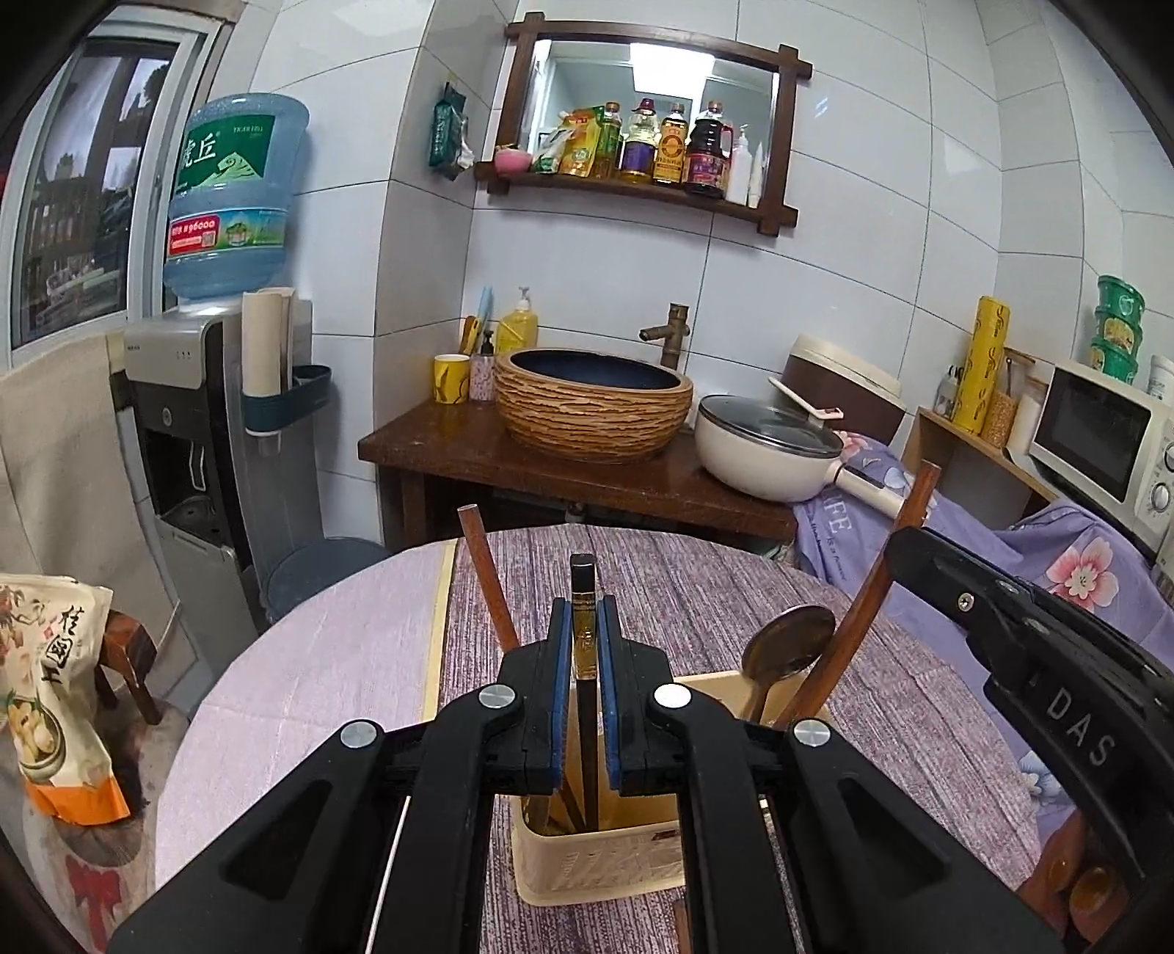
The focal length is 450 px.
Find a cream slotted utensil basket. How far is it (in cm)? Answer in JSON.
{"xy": [587, 859], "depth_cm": 13.1}
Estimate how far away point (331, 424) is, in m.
0.813
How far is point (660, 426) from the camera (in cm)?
76.5
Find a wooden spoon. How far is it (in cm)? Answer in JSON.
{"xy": [785, 646], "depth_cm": 17.4}
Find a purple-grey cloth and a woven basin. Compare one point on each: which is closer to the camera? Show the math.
Purple-grey cloth: at (734, 587), depth ≈ 51.2 cm
Woven basin: at (594, 404), depth ≈ 70.2 cm
Comparison: 51.2 < 70.2
Closer to the camera: purple-grey cloth
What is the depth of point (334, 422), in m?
0.810
